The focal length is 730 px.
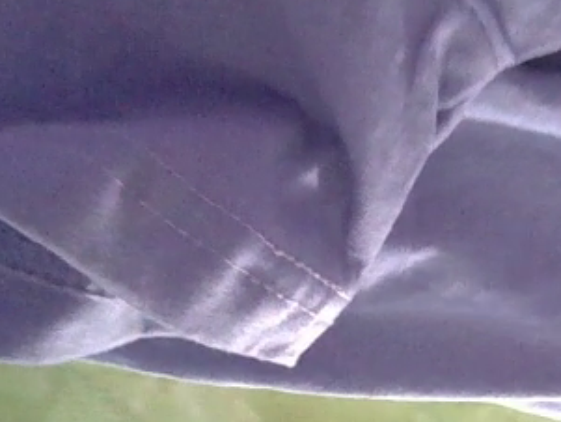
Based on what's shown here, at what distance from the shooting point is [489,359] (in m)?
0.18

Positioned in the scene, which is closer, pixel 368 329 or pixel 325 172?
pixel 325 172

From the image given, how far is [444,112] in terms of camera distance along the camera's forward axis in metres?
0.14

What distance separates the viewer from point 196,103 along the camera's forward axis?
138mm

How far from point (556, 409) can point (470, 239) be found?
0.06m

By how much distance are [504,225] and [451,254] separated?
1.4cm

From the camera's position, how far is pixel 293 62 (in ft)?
0.46

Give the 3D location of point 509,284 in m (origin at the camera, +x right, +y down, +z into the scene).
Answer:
(0.056, 0.018, 0.172)

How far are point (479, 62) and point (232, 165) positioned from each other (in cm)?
5.2

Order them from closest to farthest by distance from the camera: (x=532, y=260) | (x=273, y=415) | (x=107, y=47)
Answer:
(x=107, y=47)
(x=532, y=260)
(x=273, y=415)

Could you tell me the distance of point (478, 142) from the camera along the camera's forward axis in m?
0.15

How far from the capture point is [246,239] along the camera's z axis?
0.447 feet

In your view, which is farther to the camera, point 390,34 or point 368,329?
point 368,329

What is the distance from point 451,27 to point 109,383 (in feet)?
0.38

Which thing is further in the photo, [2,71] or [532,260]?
[532,260]

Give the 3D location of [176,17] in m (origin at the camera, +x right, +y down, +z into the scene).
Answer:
(-0.018, -0.034, 0.135)

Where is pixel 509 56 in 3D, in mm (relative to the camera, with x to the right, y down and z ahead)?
(45, -30, 139)

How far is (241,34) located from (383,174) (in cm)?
3.7

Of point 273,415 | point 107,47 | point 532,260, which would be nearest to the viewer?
point 107,47

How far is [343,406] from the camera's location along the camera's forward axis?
196mm

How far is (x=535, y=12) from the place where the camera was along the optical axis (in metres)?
0.14

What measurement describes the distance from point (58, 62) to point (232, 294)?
0.05m

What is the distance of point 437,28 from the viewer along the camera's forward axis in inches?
5.41
